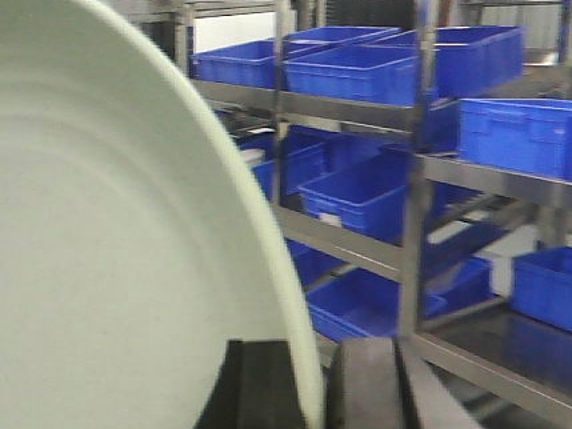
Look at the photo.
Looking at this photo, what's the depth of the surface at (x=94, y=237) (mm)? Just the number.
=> 164
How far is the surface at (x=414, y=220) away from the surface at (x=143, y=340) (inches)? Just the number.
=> 64.8
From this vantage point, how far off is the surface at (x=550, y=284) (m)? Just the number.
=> 1.961
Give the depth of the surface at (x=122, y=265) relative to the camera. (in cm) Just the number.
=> 16.1
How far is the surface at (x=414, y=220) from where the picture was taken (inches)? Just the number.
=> 69.2
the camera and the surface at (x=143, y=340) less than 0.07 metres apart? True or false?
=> false
